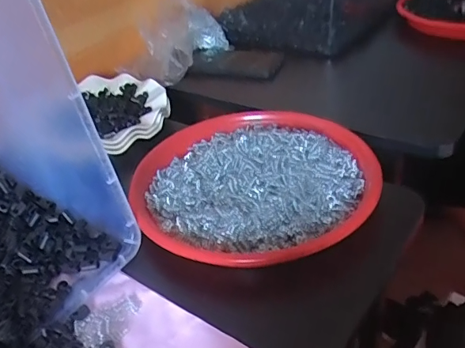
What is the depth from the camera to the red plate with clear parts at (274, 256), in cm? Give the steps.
Edge pixels: (129, 188), (382, 188)
Physical span across the view ≈ 24.9 cm
Apparent span = 382 − 129 = 253 px
Focal length ≈ 470 px
Depth = focal length × physical span / apparent span = 470 × 24.9 / 253 = 46.3 cm
